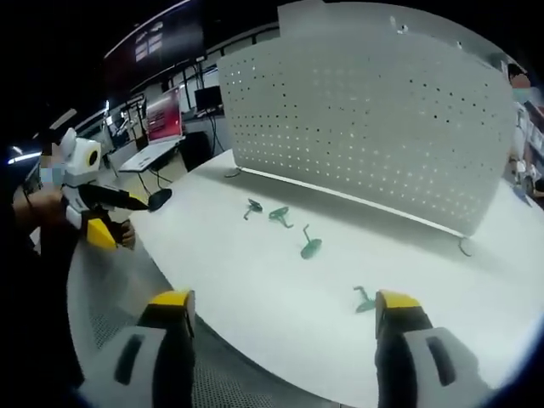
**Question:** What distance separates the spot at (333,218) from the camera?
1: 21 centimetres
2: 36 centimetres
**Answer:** 2

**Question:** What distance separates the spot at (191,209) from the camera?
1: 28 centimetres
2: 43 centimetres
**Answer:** 2

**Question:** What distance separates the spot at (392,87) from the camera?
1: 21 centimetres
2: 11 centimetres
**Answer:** 1

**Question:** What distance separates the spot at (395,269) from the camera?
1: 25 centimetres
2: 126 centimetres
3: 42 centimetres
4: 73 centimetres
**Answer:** 1

